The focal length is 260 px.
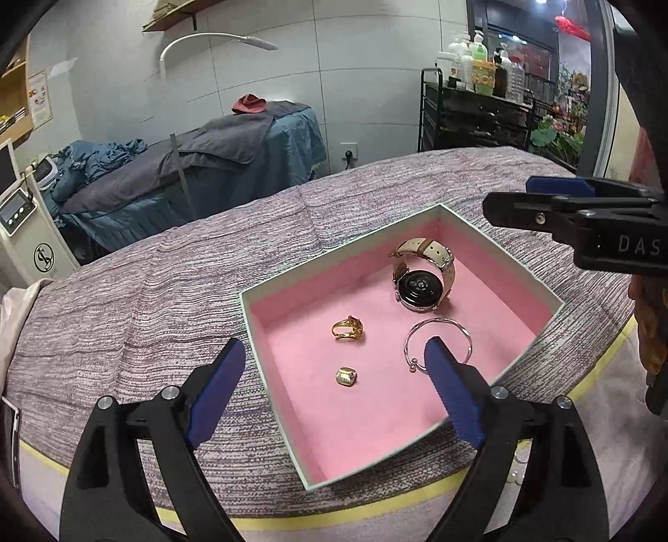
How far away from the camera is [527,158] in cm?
37.0

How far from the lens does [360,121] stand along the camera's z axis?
1142mm

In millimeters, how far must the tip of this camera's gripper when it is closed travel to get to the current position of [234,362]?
53

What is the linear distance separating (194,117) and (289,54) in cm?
69.4

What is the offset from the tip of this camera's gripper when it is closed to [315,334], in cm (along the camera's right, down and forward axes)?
(-1.5, 2.0, 7.6)

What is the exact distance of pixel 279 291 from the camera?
203 millimetres

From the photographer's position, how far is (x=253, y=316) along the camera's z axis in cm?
19.5

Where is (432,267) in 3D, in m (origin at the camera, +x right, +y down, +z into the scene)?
(0.095, -0.001, 0.233)

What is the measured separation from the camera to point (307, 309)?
0.222m

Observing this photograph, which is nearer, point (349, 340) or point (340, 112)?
point (349, 340)

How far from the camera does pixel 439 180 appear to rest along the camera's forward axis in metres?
0.329

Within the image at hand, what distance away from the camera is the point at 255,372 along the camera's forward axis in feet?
0.620

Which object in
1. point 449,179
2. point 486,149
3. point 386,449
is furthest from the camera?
point 486,149

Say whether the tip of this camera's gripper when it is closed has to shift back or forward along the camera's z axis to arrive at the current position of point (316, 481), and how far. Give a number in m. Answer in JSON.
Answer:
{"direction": "back", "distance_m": 0.027}

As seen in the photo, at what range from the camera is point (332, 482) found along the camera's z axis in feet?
0.300

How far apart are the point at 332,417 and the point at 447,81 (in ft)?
3.084

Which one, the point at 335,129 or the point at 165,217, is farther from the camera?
the point at 335,129

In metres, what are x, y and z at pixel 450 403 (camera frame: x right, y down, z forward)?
(0.045, 0.052, 0.081)

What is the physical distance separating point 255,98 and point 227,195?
0.347m

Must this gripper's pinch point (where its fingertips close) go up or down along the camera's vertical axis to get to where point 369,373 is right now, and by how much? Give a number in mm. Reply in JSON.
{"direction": "down", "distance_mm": 42}

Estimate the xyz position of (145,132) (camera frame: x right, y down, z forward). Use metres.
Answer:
(-1.325, -0.965, 1.253)

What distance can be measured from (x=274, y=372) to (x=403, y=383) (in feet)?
0.303

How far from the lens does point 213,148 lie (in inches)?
24.99

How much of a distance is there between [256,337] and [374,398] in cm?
9.4

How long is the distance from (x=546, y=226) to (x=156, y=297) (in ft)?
1.170

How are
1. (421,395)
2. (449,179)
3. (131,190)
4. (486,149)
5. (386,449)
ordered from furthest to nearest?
(131,190) > (486,149) > (449,179) > (421,395) > (386,449)
